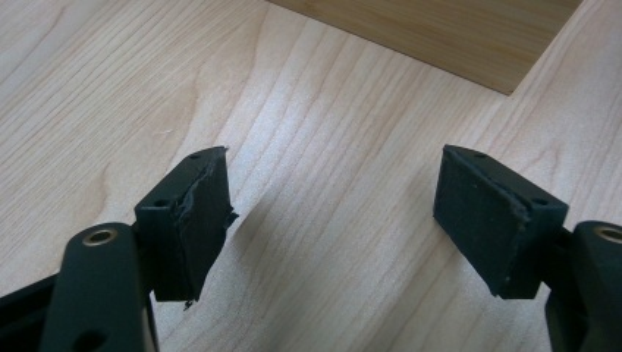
> How far is the spot at 418,194 from where the picture was taken? (in cm)
10.6 centimeters.
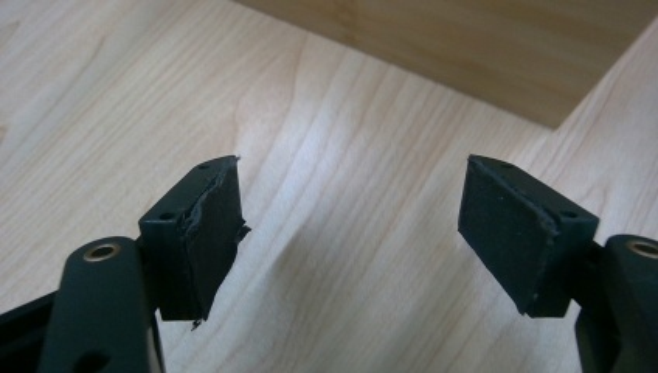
> How far is the spot at 154,16 from where the picture was taken? (in cm)
17.8 centimeters.
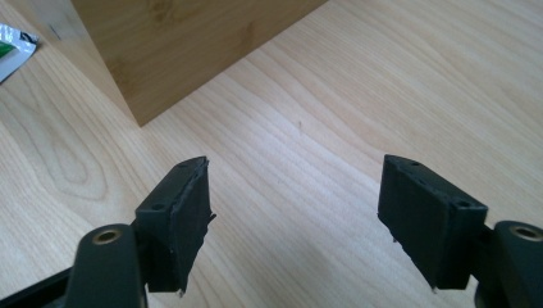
> How far is the spot at 243,39 from where the picture was taken? (in cm)
17.4 centimeters.
